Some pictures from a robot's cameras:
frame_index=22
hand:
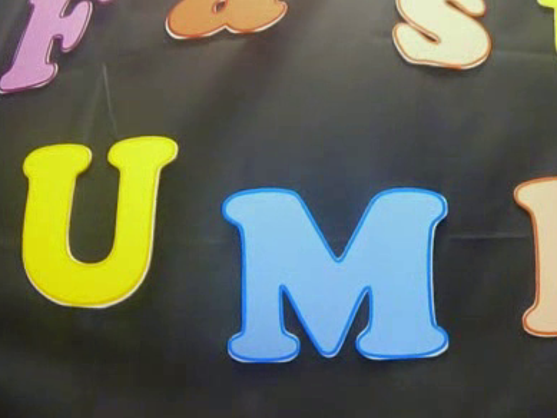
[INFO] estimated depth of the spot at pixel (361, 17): 0.77 m
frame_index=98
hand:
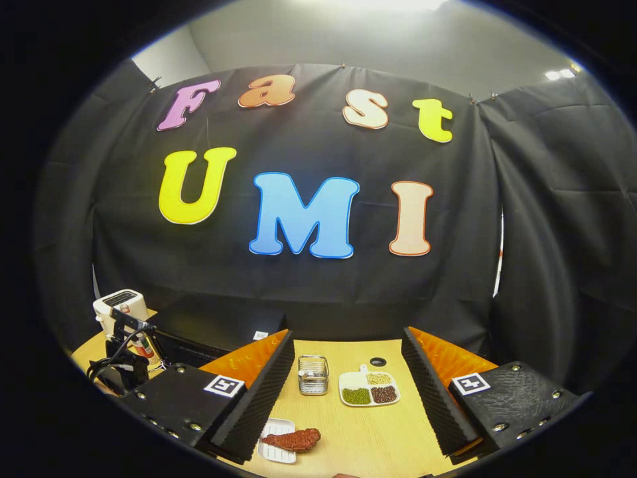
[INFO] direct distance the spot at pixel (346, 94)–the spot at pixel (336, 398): 1.15 m
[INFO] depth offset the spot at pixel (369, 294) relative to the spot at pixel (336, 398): 0.31 m
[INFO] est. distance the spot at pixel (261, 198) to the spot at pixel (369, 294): 0.51 m
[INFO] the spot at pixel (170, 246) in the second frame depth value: 0.64 m
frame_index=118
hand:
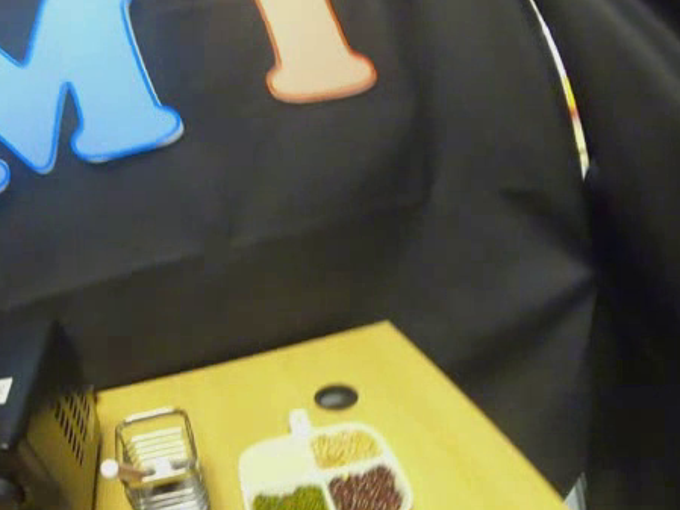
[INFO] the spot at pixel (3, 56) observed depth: 0.46 m
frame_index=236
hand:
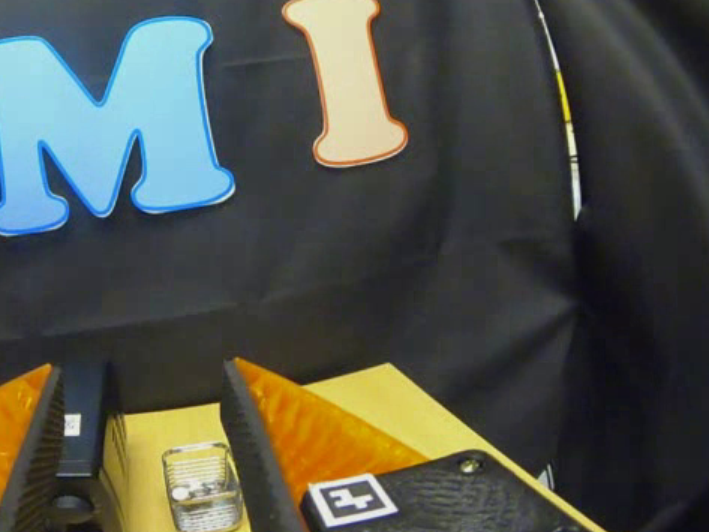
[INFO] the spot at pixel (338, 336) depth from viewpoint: 0.76 m
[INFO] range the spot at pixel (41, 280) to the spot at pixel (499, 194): 0.75 m
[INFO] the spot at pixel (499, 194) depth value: 0.83 m
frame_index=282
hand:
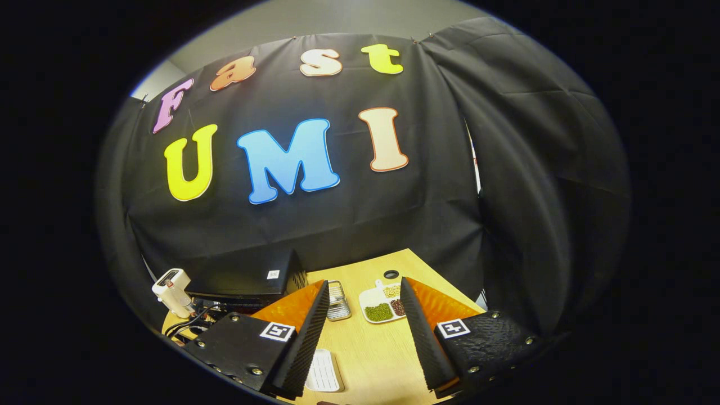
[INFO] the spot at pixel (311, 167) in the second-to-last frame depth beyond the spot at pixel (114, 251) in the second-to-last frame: 0.11 m
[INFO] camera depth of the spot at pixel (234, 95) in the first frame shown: 0.76 m
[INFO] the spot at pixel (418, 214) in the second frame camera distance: 0.70 m
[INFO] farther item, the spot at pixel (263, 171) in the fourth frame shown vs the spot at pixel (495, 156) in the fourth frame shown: the spot at pixel (495, 156) in the fourth frame shown
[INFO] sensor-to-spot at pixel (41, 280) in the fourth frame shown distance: 0.53 m
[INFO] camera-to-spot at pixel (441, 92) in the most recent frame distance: 0.65 m
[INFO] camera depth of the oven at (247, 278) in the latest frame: 0.34 m
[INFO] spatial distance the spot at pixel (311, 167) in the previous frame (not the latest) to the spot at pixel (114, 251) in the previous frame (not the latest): 0.31 m
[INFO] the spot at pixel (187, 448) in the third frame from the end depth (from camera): 0.42 m
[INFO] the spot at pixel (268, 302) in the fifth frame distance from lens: 0.29 m
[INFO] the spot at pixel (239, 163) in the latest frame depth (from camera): 0.52 m
